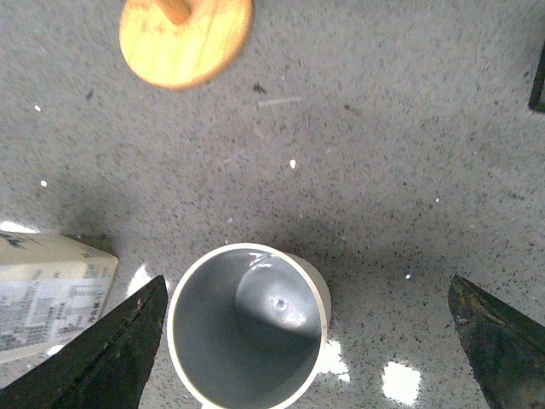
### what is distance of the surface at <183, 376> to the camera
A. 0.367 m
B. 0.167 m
B

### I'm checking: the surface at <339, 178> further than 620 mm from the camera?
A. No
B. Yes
A

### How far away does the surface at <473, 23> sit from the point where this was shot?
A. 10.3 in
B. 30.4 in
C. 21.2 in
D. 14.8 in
A

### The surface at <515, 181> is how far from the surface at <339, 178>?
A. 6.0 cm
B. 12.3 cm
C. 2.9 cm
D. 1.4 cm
B

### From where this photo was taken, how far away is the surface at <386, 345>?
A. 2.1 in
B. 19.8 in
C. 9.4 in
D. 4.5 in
C

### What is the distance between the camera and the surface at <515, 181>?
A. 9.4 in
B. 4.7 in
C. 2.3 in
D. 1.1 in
A

